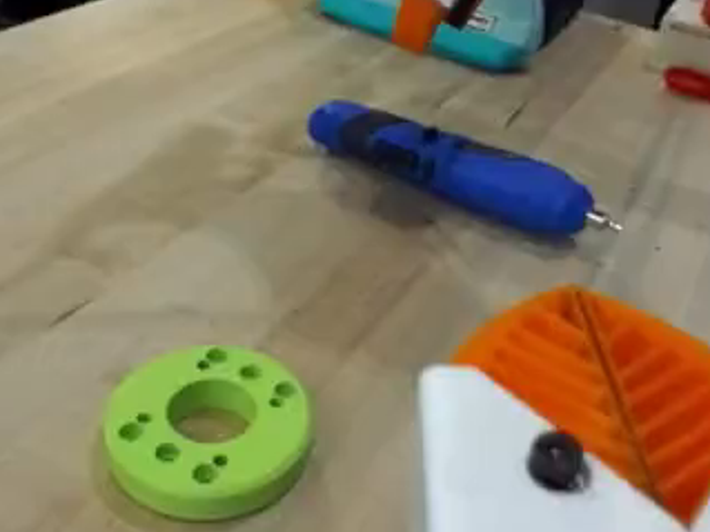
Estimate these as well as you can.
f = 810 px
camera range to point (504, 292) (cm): 46.7
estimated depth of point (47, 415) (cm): 36.1
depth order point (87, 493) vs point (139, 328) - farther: point (139, 328)
